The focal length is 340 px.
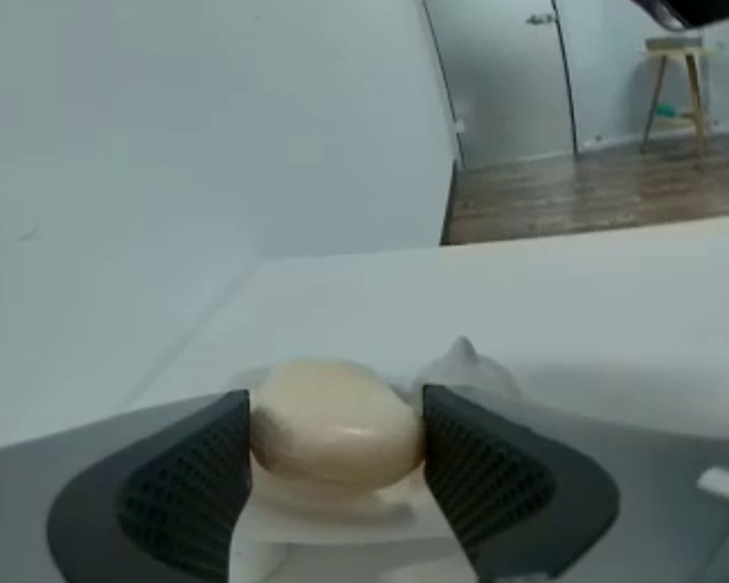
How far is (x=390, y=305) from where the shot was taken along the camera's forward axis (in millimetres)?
287

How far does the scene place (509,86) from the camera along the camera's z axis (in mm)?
2160

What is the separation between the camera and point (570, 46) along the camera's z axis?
184.5cm

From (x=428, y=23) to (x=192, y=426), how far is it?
274.7 cm

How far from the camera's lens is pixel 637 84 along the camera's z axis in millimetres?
1872

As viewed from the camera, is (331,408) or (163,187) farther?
(163,187)

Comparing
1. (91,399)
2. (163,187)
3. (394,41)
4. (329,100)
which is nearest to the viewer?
(91,399)

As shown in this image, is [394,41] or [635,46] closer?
[394,41]

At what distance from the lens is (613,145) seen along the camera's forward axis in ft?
7.316

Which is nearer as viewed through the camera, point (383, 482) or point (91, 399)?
point (383, 482)

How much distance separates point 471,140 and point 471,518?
9.325ft

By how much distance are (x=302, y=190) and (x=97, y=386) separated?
39.3 centimetres

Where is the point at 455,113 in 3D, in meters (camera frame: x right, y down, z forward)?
(0.731, -1.367, 2.374)

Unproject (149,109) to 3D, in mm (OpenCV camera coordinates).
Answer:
(-209, -170, 261)

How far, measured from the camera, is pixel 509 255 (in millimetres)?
300

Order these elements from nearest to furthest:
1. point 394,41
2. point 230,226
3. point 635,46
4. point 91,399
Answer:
point 91,399
point 230,226
point 394,41
point 635,46

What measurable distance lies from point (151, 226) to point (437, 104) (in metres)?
2.208

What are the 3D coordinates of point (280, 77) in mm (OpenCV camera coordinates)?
(-133, -336, 458)

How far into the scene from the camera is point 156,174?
27.7 centimetres

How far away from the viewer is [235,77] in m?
0.366

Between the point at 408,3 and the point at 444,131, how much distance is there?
0.928 meters

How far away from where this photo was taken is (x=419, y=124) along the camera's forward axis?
1402mm

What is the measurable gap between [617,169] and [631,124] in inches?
19.12
